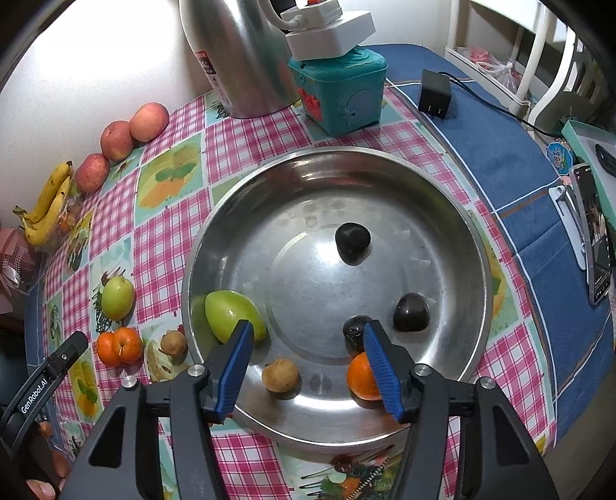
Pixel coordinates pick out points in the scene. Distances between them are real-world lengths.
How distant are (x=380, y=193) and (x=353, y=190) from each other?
24 millimetres

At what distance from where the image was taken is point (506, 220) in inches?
6.78

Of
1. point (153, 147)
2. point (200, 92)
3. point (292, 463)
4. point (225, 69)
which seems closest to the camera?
point (292, 463)

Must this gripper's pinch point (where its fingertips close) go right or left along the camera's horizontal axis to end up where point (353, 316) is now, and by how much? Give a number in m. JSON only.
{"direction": "right", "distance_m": 0.035}

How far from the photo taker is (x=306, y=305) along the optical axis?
0.609ft

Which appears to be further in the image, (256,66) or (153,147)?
(153,147)

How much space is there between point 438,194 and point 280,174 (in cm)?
13.4

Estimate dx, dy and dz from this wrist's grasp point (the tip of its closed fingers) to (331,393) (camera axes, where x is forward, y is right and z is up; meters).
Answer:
(0.032, 0.017, -0.062)

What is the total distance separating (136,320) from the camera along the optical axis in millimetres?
210

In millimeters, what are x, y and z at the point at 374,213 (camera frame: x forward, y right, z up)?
(197, 58, 45)

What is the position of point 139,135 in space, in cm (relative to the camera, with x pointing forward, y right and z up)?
(28.1, -28.5, 21.9)

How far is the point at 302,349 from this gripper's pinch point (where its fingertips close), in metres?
0.056

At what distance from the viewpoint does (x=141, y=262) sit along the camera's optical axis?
0.751 ft

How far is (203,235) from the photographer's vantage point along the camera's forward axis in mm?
181

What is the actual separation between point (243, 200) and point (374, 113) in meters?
0.170

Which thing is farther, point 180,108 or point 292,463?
point 180,108

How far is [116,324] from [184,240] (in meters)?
0.145

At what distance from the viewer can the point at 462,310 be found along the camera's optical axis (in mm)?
148

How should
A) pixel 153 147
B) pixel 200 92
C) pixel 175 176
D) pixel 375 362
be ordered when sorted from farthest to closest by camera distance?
pixel 200 92 > pixel 153 147 > pixel 175 176 > pixel 375 362

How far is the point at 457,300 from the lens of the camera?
15.4 cm

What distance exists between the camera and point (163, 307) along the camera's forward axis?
0.207 meters

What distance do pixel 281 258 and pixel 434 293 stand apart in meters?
0.130

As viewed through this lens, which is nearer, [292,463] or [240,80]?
[292,463]

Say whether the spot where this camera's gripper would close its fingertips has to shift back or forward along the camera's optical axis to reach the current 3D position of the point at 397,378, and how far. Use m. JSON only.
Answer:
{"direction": "back", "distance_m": 0.060}

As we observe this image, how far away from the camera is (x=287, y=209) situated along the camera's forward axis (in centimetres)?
21.0

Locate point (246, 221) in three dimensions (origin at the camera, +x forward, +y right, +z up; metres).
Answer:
(0.203, -0.053, 0.038)

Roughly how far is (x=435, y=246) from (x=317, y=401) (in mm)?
156
